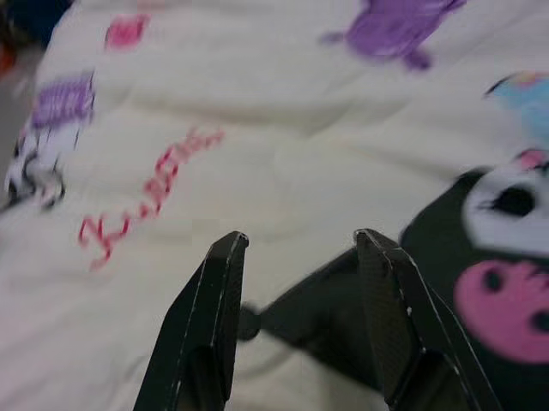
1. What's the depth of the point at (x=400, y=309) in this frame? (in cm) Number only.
7.6
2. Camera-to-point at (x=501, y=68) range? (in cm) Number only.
21.9
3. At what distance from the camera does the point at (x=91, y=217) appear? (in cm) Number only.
25.7
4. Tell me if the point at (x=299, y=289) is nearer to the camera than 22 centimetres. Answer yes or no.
Yes
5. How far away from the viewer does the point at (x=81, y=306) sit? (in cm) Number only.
21.5
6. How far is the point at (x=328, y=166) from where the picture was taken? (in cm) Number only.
21.0
